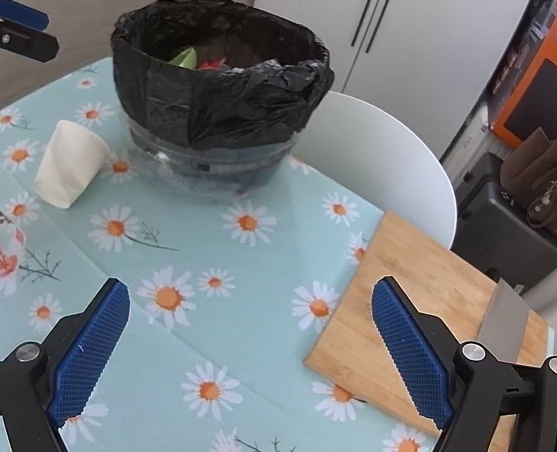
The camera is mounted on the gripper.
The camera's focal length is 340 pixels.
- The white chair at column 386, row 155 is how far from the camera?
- It's roughly 21.1 in from the lens.
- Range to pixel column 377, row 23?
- 42.2 in from the camera.
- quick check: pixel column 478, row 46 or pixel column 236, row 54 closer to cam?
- Pixel column 236, row 54 is closest.
